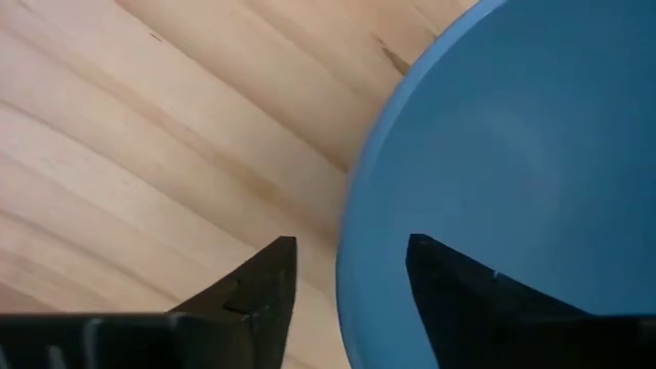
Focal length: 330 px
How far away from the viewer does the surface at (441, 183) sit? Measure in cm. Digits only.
14.0
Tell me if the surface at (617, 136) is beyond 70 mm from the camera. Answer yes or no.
Yes.
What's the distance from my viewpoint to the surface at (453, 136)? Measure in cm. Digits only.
13.5
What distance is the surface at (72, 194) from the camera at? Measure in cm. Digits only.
13.5
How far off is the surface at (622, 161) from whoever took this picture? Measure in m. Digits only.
0.145
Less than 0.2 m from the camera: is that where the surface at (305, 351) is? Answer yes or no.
Yes.
